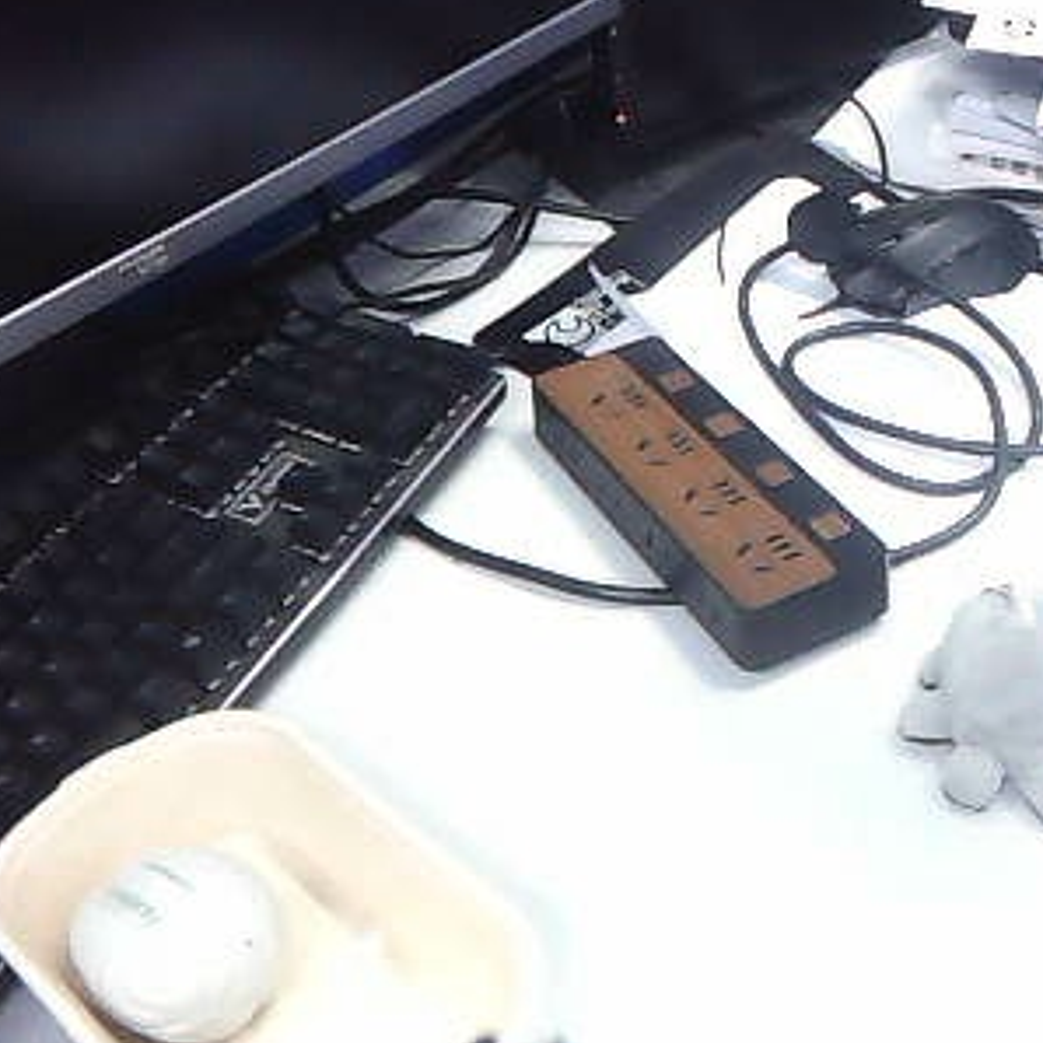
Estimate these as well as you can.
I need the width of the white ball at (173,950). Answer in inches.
2.5 in
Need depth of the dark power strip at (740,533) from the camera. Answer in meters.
0.639 m
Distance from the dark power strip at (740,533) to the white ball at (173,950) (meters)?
0.264 m
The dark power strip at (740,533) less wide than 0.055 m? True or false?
false
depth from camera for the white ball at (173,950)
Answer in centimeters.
48.3 cm
